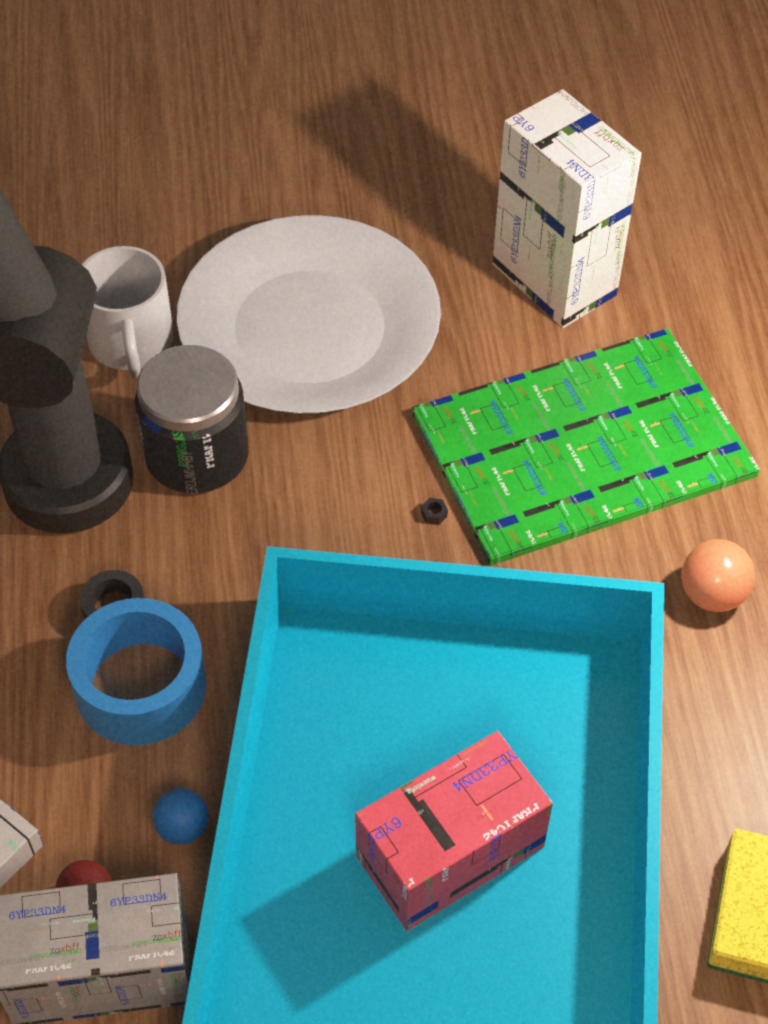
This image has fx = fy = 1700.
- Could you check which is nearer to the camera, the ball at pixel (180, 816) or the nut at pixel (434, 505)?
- Comparing the ball at pixel (180, 816) with the nut at pixel (434, 505), the nearer to the camera is the ball.
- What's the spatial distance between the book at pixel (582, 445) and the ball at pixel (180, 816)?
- Measured point to point, the book at pixel (582, 445) and the ball at pixel (180, 816) are 0.47 meters apart.
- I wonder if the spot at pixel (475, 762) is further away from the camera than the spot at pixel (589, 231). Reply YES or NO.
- NO.
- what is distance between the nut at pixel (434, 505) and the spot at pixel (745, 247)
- Going straight from the nut at pixel (434, 505) to the spot at pixel (745, 247) covers 0.42 meters.
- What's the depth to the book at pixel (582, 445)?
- The camera is separated from the book at pixel (582, 445) by 1.43 meters.
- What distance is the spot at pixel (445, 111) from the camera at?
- The estimated depth of the spot at pixel (445, 111) from the camera is 1.68 meters.
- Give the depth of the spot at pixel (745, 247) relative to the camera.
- From the lens, the spot at pixel (745, 247) is about 1.57 meters away.
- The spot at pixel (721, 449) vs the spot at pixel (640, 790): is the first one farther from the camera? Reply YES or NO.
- YES.
